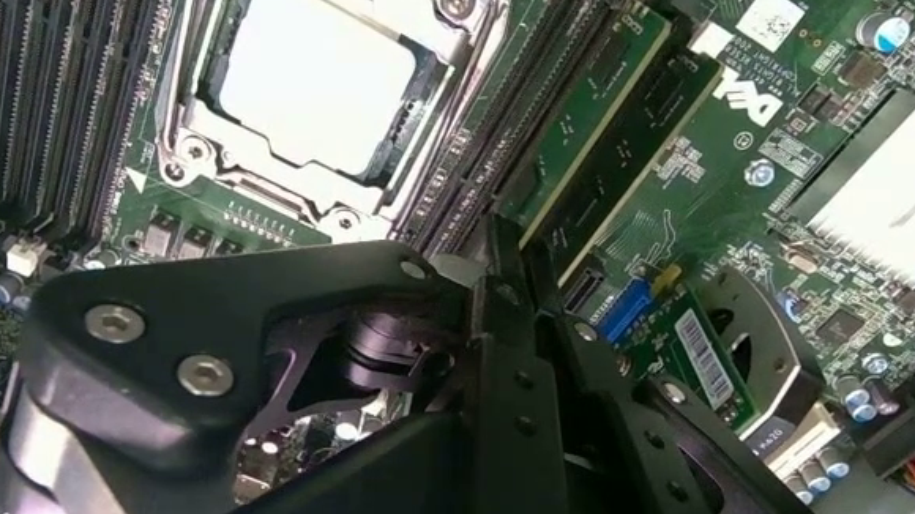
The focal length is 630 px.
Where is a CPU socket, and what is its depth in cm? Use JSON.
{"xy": [333, 57], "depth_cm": 15.9}
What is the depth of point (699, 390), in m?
0.153
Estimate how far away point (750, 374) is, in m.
0.145
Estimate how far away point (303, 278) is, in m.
0.096
